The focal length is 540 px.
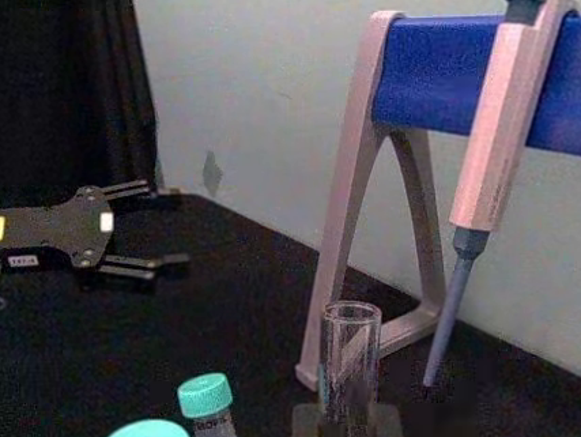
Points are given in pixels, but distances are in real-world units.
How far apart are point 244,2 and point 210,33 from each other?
102mm

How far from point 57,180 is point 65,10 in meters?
0.286

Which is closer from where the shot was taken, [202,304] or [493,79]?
[493,79]

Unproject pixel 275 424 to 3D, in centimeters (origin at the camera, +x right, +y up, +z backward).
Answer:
(-1.1, -14.9, -38.0)

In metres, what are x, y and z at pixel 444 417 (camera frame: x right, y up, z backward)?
(0.111, -0.144, -0.374)

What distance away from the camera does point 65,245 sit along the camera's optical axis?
37.2 cm

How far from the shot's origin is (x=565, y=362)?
421mm

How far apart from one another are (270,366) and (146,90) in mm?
677

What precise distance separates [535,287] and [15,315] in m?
0.502

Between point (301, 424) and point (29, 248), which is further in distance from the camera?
point (29, 248)

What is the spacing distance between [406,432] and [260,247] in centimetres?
37.0

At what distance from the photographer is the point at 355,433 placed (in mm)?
136

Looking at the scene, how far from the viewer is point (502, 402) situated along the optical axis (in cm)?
38.4

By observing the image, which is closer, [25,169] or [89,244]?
[89,244]

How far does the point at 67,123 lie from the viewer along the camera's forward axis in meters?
0.967

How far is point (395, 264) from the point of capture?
0.566 metres

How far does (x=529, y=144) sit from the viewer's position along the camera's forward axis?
0.275 m

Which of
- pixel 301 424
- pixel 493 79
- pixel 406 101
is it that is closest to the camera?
pixel 301 424

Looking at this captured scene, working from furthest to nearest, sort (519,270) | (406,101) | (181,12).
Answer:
1. (181,12)
2. (519,270)
3. (406,101)

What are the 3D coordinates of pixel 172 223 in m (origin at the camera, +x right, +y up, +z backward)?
(-0.173, -0.009, -0.801)

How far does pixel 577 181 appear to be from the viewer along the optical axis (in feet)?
1.262

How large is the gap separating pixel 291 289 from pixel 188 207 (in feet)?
1.123

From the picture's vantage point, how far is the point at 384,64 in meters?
0.361
